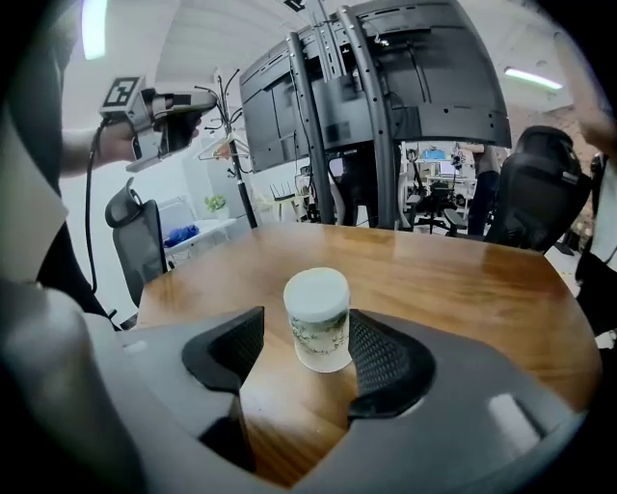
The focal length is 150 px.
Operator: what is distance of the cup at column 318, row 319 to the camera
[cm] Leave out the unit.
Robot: 9.1
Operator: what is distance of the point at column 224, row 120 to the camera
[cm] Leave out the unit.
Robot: 64.1
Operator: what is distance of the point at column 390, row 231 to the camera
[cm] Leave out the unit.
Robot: 36.8
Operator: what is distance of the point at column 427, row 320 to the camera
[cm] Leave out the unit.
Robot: 13.7
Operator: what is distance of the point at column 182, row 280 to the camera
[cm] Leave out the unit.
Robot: 33.2
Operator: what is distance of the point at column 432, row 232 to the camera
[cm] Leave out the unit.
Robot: 168.8
